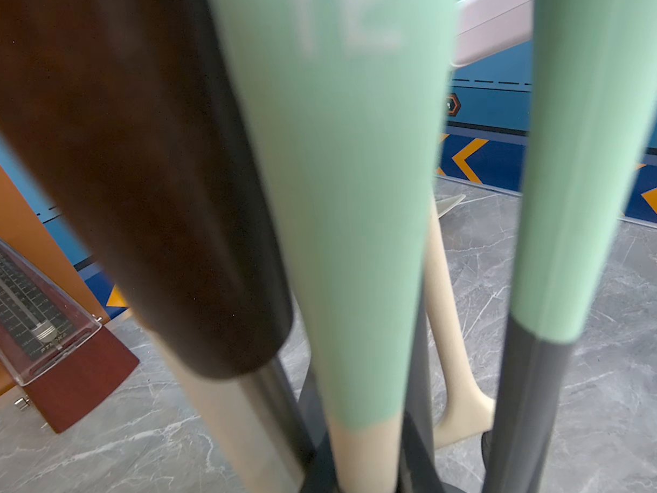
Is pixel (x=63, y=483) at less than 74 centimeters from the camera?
Yes.
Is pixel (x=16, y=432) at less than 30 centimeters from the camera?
No.
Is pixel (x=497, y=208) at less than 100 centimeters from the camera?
Yes.
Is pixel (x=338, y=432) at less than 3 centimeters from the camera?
No.
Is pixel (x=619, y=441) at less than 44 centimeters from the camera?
Yes.
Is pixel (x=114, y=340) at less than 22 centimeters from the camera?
No.
